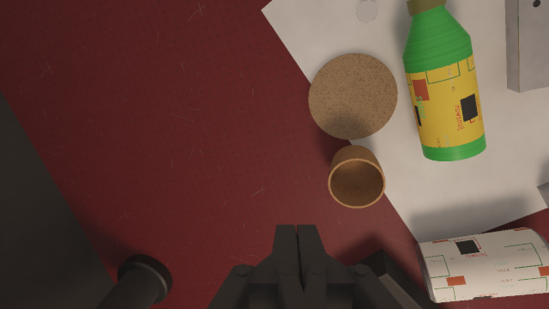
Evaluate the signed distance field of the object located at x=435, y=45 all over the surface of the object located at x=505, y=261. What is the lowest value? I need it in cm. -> 11
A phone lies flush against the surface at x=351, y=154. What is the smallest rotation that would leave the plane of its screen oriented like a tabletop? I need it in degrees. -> 88
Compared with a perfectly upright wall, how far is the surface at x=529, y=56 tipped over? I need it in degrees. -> 90
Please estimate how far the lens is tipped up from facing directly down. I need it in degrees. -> 25
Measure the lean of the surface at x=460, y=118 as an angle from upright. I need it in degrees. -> 84
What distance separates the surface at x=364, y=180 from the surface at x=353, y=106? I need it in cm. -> 9
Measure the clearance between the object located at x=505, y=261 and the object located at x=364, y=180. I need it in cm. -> 9
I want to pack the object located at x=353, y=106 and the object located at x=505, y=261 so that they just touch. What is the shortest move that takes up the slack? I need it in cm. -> 15
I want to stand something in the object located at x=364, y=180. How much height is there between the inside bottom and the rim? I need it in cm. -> 4
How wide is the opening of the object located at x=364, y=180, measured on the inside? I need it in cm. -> 5
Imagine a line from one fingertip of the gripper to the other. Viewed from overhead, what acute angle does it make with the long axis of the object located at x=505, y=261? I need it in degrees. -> 20
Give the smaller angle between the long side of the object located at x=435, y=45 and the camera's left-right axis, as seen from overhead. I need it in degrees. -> 70
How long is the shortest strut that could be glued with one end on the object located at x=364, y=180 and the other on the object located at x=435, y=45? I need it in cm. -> 4
